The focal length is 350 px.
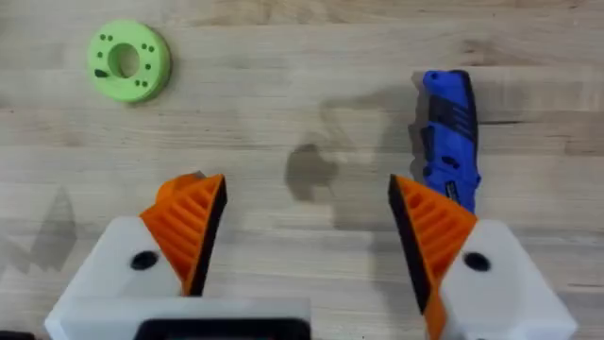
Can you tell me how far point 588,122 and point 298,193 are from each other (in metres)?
0.313

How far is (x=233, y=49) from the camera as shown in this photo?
0.384 metres

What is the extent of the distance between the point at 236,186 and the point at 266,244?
77mm

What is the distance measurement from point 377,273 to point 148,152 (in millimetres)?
303

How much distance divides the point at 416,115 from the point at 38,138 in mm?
449

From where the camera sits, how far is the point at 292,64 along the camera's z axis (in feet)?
1.244

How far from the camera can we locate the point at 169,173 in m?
0.409

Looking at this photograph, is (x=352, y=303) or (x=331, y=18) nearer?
(x=331, y=18)

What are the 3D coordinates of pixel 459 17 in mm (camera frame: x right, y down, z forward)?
(158, -153, 357)

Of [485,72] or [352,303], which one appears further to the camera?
[352,303]

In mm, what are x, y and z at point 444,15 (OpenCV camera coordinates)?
(143, -156, 358)

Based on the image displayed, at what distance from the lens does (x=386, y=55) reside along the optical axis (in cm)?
36.8

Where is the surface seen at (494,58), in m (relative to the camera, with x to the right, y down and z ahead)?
(0.196, -0.111, 0.358)

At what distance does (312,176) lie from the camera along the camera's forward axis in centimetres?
39.2

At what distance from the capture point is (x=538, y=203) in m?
0.371

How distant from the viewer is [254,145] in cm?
39.4

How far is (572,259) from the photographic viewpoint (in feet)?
1.227

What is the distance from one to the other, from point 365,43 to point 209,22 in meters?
0.173

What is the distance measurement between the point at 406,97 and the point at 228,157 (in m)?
0.209

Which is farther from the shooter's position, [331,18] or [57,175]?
[57,175]

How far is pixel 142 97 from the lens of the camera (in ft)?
1.256
